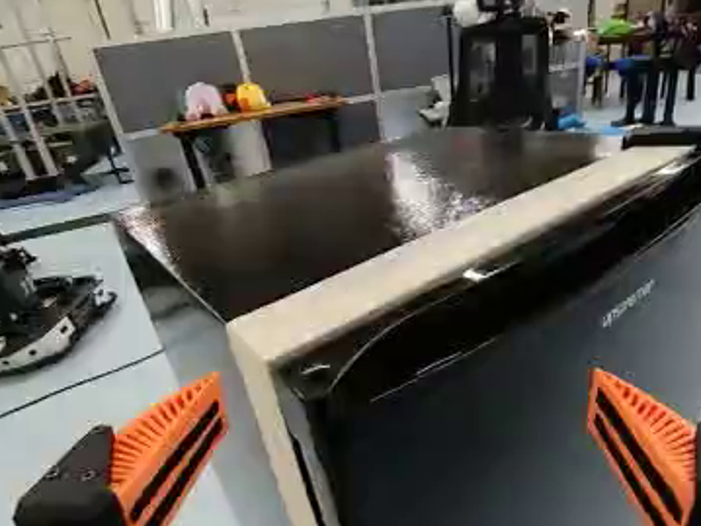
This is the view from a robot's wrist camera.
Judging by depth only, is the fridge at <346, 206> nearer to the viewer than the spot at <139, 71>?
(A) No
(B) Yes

(B)

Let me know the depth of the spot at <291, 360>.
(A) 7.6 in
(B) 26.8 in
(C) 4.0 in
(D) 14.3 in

(A)

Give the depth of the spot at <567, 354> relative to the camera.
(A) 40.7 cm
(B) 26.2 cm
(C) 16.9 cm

(B)

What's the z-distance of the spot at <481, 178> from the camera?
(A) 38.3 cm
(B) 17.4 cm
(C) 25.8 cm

(A)

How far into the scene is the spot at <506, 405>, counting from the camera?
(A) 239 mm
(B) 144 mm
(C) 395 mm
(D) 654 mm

(A)

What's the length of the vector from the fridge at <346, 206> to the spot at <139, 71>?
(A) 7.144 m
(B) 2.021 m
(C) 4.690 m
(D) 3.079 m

(D)

